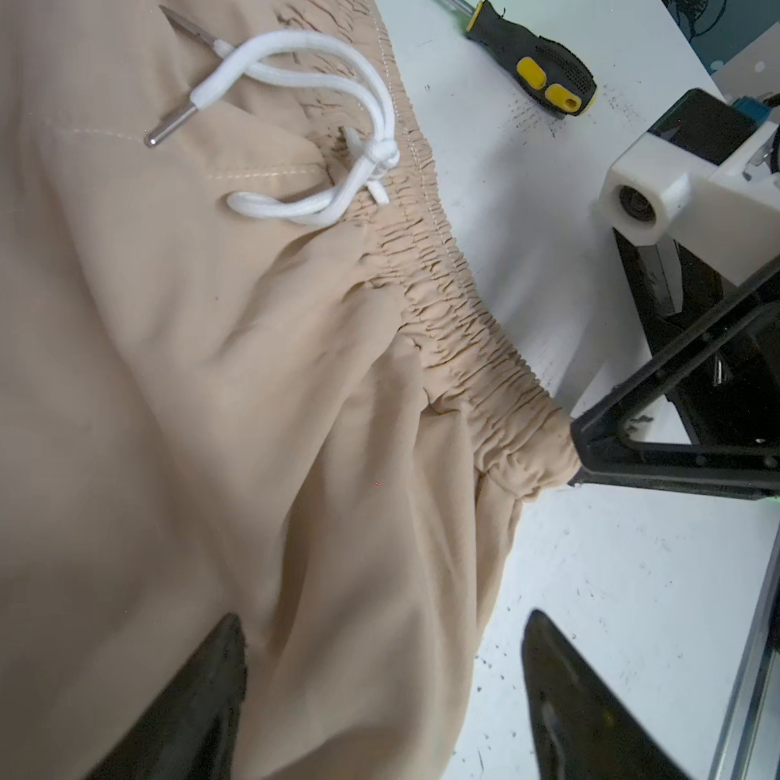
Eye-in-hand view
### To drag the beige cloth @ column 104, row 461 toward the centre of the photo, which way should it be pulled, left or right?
Right

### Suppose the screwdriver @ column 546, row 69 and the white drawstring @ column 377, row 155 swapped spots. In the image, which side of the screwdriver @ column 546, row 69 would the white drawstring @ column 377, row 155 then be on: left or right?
Right

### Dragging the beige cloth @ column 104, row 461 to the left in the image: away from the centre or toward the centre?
Away from the centre

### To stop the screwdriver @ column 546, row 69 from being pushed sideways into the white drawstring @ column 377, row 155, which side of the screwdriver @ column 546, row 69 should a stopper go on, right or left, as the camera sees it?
Left

